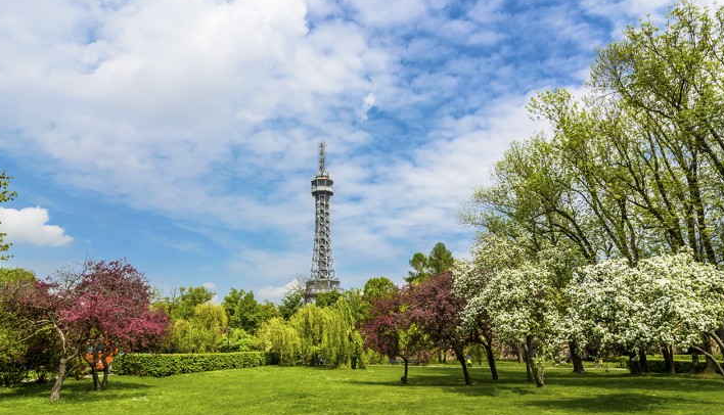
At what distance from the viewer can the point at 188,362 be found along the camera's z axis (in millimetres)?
42568

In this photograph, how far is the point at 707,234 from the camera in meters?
24.6

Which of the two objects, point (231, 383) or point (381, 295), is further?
point (381, 295)

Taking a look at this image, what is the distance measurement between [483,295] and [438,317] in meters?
3.84

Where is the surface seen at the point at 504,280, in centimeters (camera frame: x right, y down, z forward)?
(826, 424, 2595)

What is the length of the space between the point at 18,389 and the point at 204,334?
70.6 ft

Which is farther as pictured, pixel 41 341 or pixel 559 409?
pixel 41 341

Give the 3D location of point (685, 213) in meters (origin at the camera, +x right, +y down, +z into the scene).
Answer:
(18.25, 0.32, 25.36)

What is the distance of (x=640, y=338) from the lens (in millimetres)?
16519

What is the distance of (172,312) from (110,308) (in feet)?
141

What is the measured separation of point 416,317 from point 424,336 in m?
6.07

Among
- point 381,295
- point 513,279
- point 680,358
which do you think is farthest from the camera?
point 381,295

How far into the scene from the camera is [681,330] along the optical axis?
16873mm

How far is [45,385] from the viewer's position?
99.2 ft

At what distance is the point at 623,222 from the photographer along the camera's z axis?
30857 mm

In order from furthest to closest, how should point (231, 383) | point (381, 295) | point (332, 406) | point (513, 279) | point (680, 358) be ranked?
point (381, 295)
point (680, 358)
point (231, 383)
point (513, 279)
point (332, 406)

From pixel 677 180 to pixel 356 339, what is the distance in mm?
32385

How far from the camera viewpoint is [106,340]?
87.4 ft

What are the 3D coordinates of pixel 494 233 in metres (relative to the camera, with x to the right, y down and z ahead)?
(11.22, 2.22, 38.03)

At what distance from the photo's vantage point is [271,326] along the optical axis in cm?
5478

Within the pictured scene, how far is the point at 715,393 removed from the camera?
22825 millimetres

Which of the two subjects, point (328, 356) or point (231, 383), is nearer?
point (231, 383)

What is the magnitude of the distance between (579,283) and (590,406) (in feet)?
17.8
